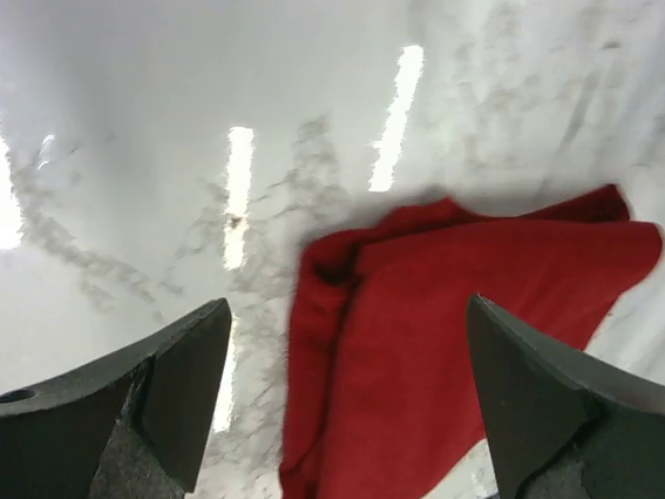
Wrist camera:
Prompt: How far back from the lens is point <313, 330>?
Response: approximately 9.2 inches

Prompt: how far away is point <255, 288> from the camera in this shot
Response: approximately 8.5 inches

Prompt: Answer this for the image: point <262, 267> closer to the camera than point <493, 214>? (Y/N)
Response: Y

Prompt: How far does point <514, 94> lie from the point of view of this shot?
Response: approximately 8.3 inches

